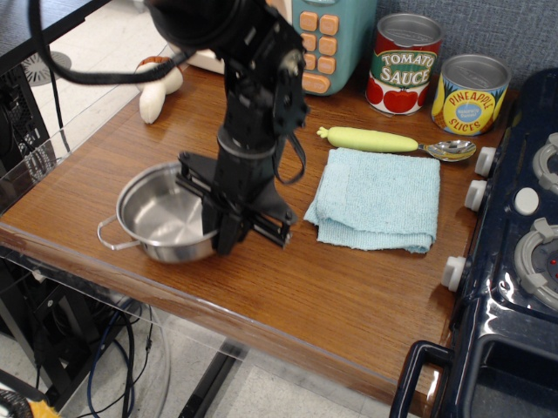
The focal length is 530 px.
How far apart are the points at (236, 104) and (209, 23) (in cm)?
10.4
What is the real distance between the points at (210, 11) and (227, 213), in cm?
19.5
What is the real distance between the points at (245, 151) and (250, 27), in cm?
9.6
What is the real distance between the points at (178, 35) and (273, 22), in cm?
5.4
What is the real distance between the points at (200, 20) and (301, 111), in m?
0.124
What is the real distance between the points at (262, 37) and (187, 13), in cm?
5.8
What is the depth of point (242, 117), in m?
0.333
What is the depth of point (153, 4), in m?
0.228
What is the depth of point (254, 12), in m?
0.258
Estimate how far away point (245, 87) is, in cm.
33.3
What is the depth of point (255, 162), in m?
0.345
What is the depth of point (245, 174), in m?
0.358
